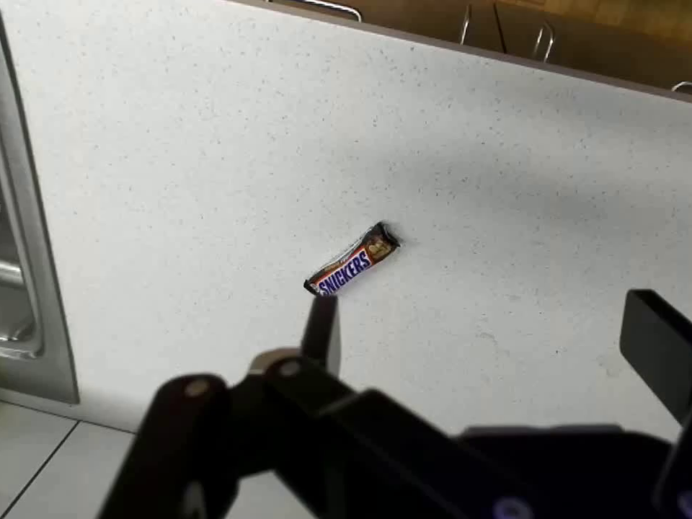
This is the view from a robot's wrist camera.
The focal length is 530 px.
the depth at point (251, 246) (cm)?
Approx. 58.7cm
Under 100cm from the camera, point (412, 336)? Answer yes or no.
Yes
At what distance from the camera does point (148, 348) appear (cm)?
Approx. 70.9cm
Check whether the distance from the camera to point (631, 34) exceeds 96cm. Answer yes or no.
Yes
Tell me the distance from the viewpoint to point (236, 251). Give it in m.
Approx. 0.595m
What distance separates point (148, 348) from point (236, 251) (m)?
Approx. 0.217m
